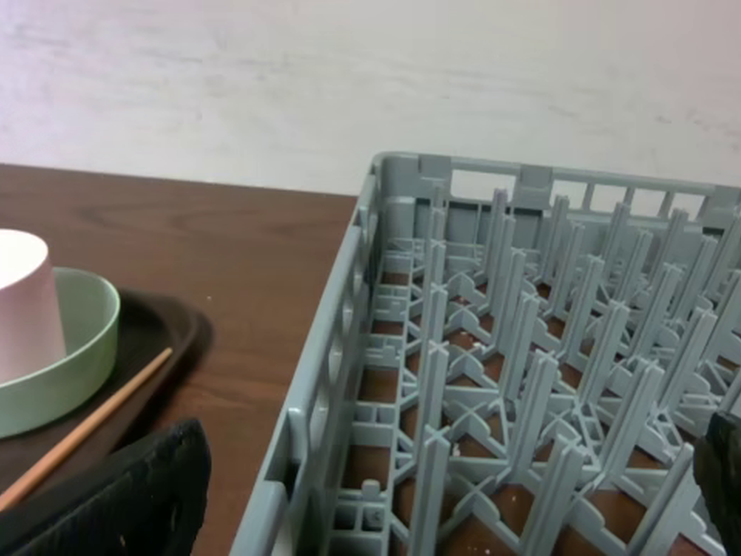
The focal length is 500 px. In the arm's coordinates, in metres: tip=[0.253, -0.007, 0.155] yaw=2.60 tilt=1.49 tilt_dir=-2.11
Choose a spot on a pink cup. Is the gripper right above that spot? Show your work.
Pink cup: pixel (8, 318)
Where the gripper would land: below the picture
Offset right in the picture ≈ -0.213 m
Offset up in the picture ≈ 0.137 m
Picture right, in the arm's axes = (cos(yaw), sin(yaw)) = (cos(2.60), sin(2.60)) = (-0.857, 0.516)
Picture up, in the arm's axes = (-sin(yaw), cos(yaw)) = (-0.516, -0.857)
Move = offset right · picture right + offset up · picture up = -0.213 · (-0.857, 0.516) + 0.137 · (-0.516, -0.857) = (0.112, -0.227) m
Target = tip + move = (0.253, -0.007) + (0.112, -0.227) = (0.365, -0.234) m
Distance to move = √(0.112² + (-0.227)²) = 0.253 m
Lined up (within 0.02 m)? 0.253 ≥ 0.02, so no
